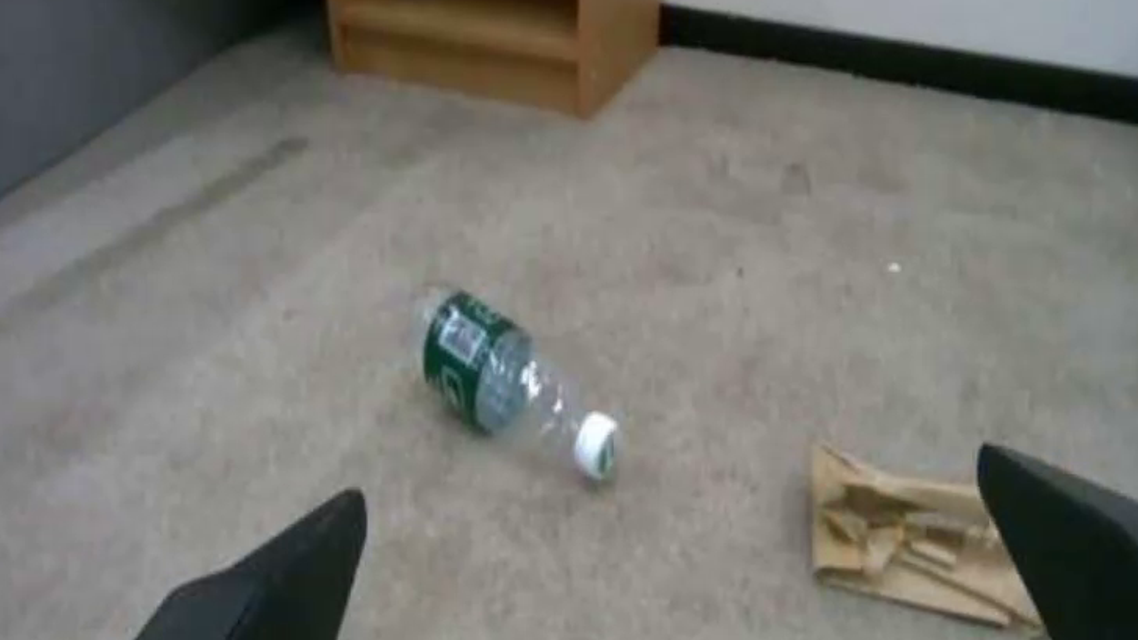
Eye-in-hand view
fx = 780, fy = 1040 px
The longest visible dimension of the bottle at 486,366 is 16.9 centimeters.
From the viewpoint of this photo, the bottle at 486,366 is 52.8 centimeters away.
